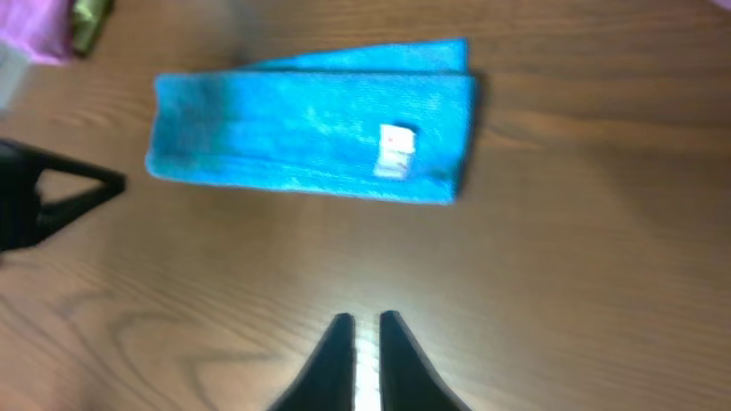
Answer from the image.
What is the direct line distance between point (65, 337) and point (512, 54) in centimetres? A rough figure will do. Leave out the unit.
53

What's the camera's distance to point (716, 135) in centimetres? A rough figure will do. Leave out the unit.
20

Is point (163, 140) more than 75 centimetres from where the picture was taken? Return a boolean.
false

At what distance from the camera does point (127, 304) appear in centimetres? A rough figure will do. Leave out the unit.
38

